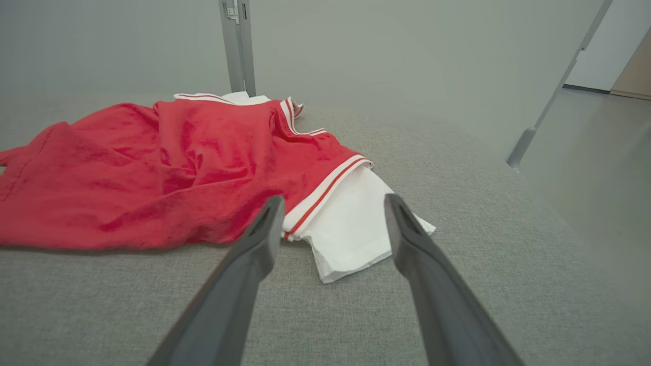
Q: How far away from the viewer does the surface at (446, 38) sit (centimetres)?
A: 70.4 centimetres.
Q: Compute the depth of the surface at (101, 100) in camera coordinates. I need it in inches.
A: 16.3 inches.
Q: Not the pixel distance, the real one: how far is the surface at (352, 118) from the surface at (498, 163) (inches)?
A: 9.3 inches.
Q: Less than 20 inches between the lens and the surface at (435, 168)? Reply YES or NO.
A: YES.
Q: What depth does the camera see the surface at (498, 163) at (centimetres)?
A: 37.1 centimetres.
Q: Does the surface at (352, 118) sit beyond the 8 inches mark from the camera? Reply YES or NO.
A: YES.
